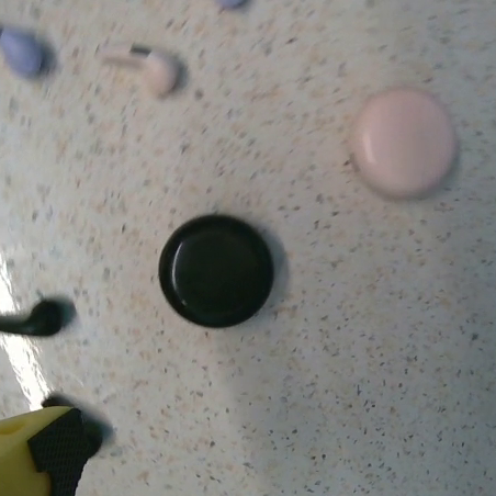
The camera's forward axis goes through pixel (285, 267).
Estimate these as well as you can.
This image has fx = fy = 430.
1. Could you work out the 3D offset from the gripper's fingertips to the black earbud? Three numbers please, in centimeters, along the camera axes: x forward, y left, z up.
(8.5, 10.9, 1.3)
